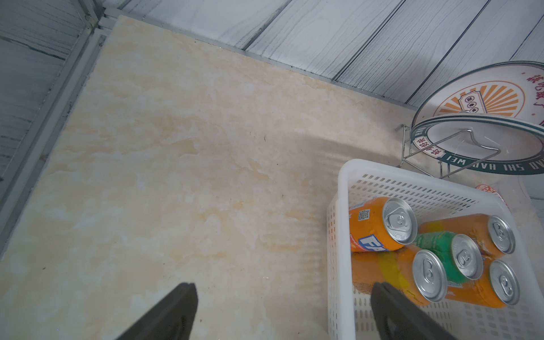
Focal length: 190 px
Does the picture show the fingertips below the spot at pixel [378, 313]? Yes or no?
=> no
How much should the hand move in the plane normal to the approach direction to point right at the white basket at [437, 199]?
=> right: 27.6cm and down: 9.1cm
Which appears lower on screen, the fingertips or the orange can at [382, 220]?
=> the fingertips
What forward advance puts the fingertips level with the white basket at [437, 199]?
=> 21.4cm
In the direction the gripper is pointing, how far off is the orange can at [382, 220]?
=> 11.4cm
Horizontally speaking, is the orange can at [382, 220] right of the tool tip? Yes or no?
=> yes
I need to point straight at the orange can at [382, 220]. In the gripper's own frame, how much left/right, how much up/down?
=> right: 12.3cm and down: 5.4cm
